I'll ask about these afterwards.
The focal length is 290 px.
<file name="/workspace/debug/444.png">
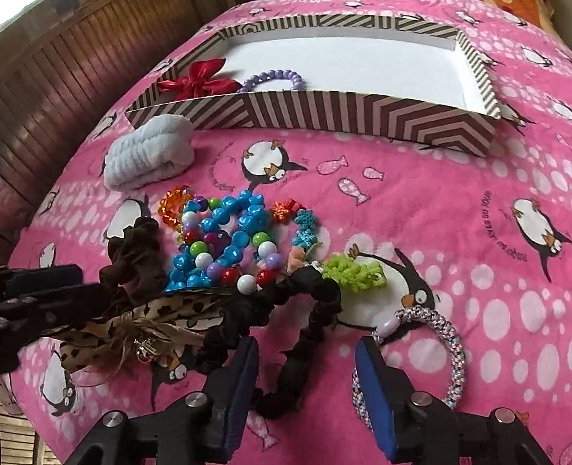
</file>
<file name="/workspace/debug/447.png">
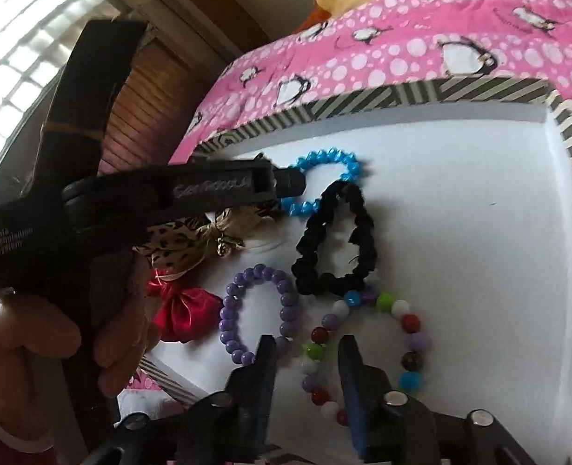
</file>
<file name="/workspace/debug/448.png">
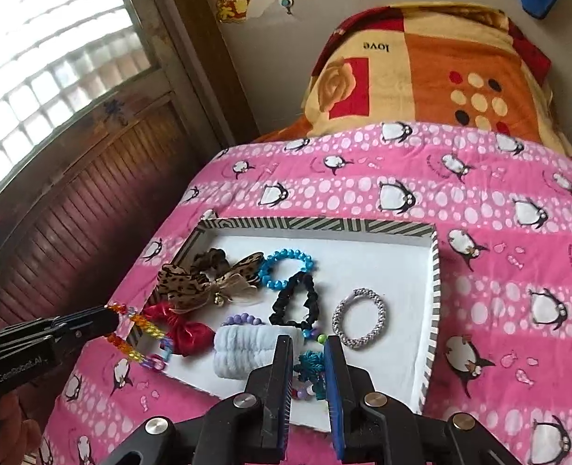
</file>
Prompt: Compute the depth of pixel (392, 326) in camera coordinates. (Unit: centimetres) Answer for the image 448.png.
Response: about 25 centimetres

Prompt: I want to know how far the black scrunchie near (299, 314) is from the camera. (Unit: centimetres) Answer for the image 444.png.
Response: about 14 centimetres

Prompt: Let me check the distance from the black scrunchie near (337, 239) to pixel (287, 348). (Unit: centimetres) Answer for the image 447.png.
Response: about 7 centimetres

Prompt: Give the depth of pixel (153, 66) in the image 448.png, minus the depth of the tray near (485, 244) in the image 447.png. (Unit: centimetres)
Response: 46 centimetres

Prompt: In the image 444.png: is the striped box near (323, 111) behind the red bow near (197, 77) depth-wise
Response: no

